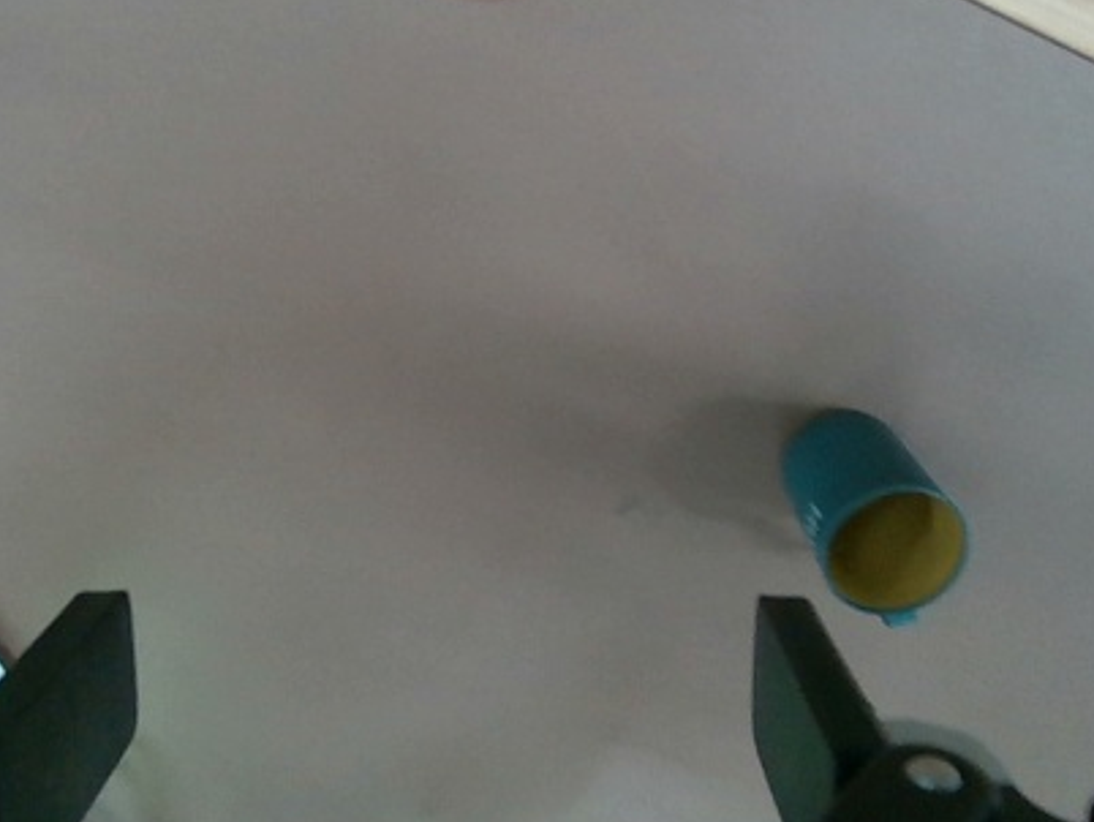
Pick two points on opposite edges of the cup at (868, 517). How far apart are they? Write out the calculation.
Physical size ≈ 11.7 cm
Opposite edges: (797, 436), (937, 596)
Size in the image = √((937 - 797)² + (596 - 436)²) = 213 px
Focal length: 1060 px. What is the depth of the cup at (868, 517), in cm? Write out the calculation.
Distance = focal length · physical size / size in the image = 1060 · 11.7 / 213 = 58.2 cm
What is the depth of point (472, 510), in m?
0.673
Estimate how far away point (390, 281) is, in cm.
62.6
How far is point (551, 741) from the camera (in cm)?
72.7
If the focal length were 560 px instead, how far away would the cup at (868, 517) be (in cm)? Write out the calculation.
Distance = focal length · physical size / size in the image = 560 · 11.7 / 213 = 30.8 cm
